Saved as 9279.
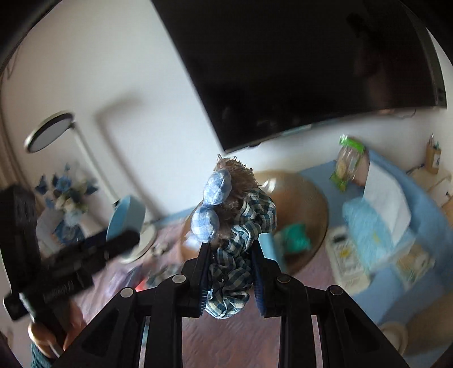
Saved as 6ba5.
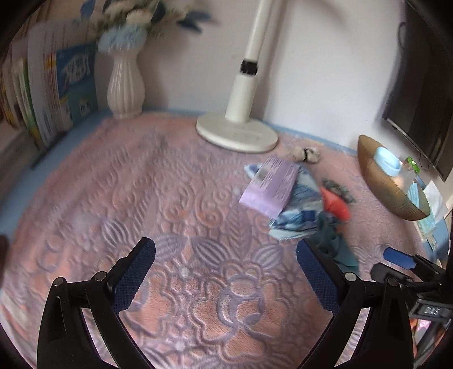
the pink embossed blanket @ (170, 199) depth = 18.4cm
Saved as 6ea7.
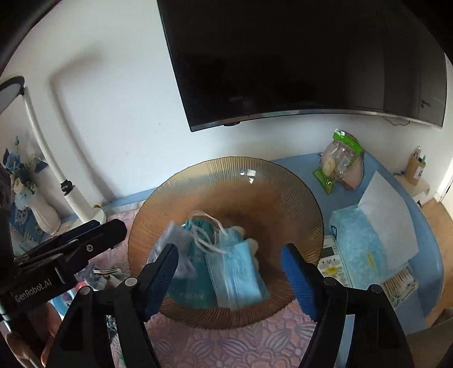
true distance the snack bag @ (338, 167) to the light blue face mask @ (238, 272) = 29.2cm
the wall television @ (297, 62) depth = 17.9cm
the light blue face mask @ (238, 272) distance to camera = 17.6cm
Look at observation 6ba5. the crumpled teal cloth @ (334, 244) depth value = 14.1cm
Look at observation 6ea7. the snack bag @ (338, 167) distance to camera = 30.6cm
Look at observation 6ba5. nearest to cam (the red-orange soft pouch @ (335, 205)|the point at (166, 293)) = The point at (166, 293)
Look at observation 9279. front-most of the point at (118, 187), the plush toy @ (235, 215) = The plush toy @ (235, 215)
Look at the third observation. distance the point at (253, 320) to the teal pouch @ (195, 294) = 7.7cm
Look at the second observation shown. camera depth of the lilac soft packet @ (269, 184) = 16.7cm
